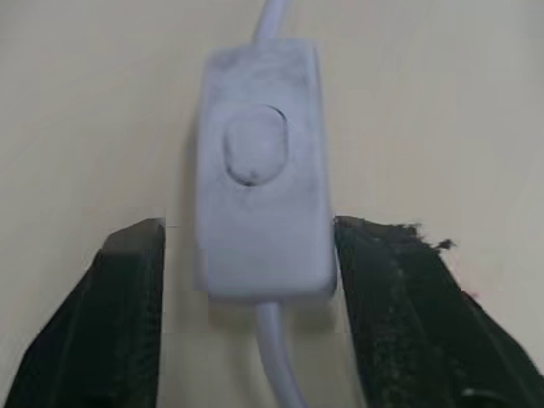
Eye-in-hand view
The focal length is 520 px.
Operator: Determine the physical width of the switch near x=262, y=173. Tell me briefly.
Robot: Something like 1.2cm.
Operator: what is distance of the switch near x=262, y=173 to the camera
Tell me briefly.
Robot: 9.7cm or so.
